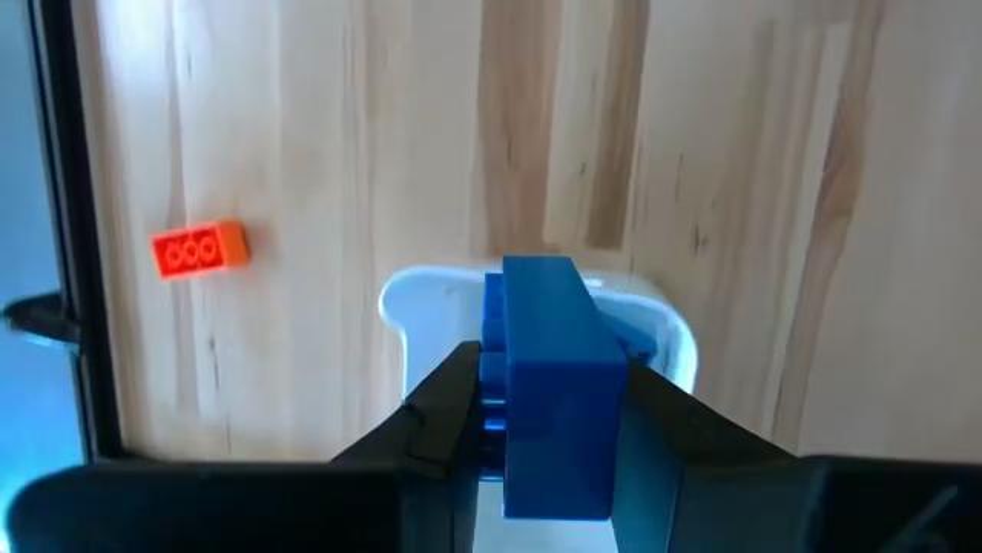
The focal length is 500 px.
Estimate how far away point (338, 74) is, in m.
0.29
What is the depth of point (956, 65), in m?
0.20
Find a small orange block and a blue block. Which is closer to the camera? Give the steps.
Small orange block: at (195, 251), depth ≈ 34.3 cm
Blue block: at (563, 354), depth ≈ 8.0 cm
Compare the depths: 8.0 < 34.3
Closer to the camera: blue block
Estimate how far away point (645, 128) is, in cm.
24.8
